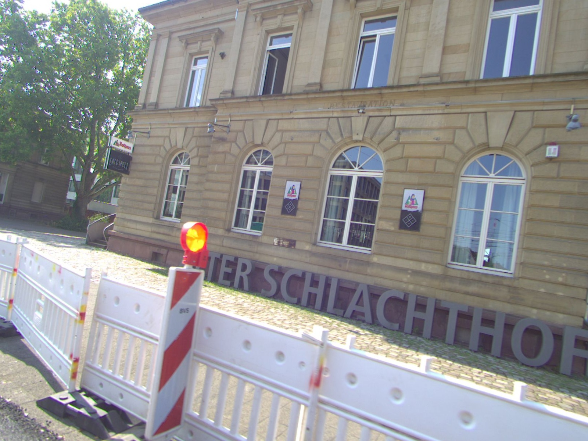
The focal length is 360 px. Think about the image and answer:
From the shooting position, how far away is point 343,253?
9762 millimetres

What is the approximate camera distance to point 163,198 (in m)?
14.4

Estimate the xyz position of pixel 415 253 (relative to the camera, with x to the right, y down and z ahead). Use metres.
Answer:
(2.93, 0.78, 8.88)

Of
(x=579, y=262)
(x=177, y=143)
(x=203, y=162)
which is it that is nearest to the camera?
(x=579, y=262)

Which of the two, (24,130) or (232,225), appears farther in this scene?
(24,130)

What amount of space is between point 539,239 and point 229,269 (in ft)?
25.5

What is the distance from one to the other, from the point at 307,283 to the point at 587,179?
6.36 meters

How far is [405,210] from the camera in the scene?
912cm

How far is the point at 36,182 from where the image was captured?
36783mm

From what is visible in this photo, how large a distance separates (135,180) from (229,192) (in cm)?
555

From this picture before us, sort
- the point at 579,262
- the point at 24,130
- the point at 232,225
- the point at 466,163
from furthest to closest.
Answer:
the point at 24,130 > the point at 232,225 > the point at 466,163 > the point at 579,262

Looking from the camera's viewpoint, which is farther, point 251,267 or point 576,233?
point 251,267

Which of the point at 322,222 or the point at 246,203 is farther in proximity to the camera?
the point at 246,203

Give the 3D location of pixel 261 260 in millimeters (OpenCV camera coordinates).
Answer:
(-983, 1156, 10952)

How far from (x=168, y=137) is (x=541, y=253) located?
12.8m

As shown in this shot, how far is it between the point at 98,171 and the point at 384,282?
35222 mm

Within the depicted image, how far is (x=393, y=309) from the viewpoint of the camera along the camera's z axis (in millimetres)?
8874

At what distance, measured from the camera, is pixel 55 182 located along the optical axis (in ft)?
125

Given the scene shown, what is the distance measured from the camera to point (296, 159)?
35.7 ft

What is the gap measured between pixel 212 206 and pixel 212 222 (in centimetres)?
55

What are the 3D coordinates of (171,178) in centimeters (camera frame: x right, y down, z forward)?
(-502, -164, 1467)

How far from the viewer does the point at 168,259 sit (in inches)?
528

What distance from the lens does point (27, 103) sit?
2612 centimetres
